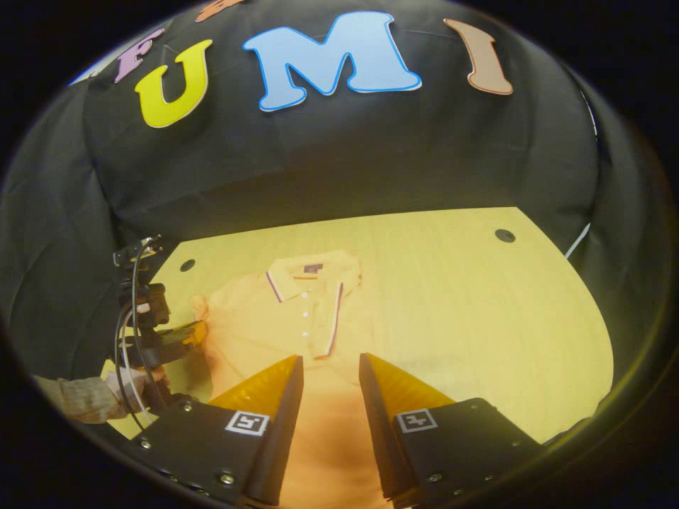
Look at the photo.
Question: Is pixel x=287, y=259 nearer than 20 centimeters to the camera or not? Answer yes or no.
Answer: No.

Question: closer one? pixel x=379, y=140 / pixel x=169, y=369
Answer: That would be pixel x=169, y=369.

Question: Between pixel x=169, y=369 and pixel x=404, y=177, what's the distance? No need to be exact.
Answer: Straight line: 68 centimeters.

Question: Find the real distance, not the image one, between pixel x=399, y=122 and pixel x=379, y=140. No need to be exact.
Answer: Somewhere around 7 centimeters.

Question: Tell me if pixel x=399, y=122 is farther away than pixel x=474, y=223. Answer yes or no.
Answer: No.

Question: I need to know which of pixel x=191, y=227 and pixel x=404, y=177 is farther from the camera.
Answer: The farther one is pixel x=191, y=227.

